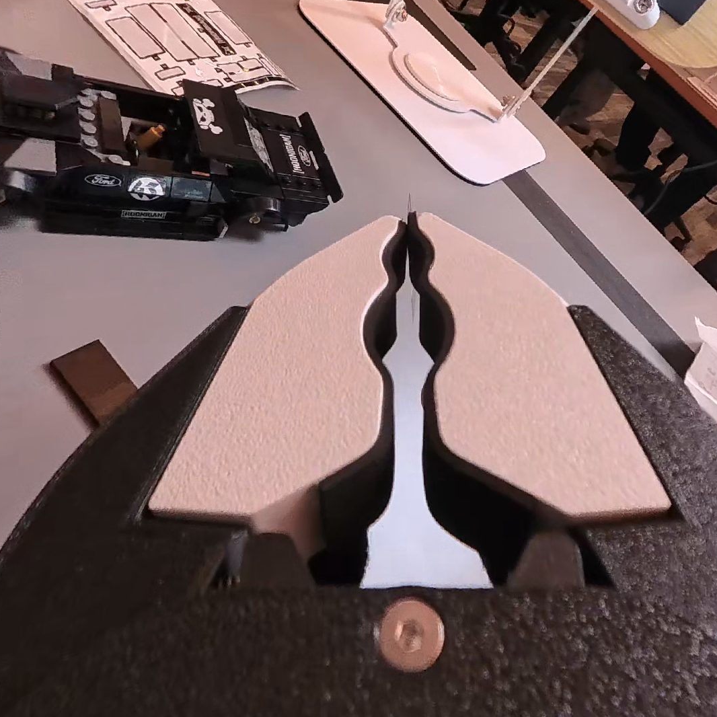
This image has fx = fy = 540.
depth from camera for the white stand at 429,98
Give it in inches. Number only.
16.4
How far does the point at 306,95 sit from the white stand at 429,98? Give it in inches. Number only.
4.9
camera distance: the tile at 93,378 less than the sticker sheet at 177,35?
Yes.
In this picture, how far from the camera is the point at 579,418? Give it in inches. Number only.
3.0
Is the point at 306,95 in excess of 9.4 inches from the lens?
Yes.
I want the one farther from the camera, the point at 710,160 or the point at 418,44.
point at 710,160
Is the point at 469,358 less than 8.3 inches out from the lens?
Yes.
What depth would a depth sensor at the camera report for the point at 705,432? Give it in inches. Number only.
2.8
